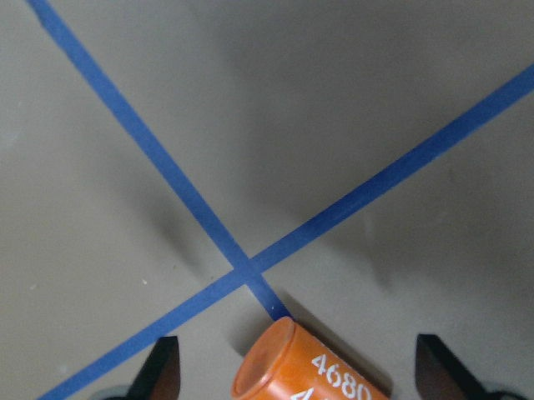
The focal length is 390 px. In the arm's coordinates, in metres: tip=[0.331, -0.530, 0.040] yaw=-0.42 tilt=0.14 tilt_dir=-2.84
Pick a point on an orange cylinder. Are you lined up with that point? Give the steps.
Orange cylinder: pixel (304, 370)
Spot straight below the gripper: (301, 297)
Gap right in the picture ≈ 0.003 m
Gap up in the picture ≈ -0.018 m
Picture right, in the arm's axes = (cos(yaw), sin(yaw)) = (cos(-0.42), sin(-0.42)) = (0.913, -0.408)
Picture up, in the arm's axes = (-sin(yaw), cos(yaw)) = (0.408, 0.913)
Move = gap right · picture right + gap up · picture up = 0.003 · (0.913, -0.408) + (-0.018) · (0.408, 0.913) = (-0.005, -0.018) m
Goal = tip + move = (0.331, -0.530) + (-0.005, -0.018) = (0.326, -0.548) m
Distance to move = √((-0.005)² + (-0.018)²) = 0.019 m
Lined up (within 0.02 m)? 0.019 < 0.02, so yes
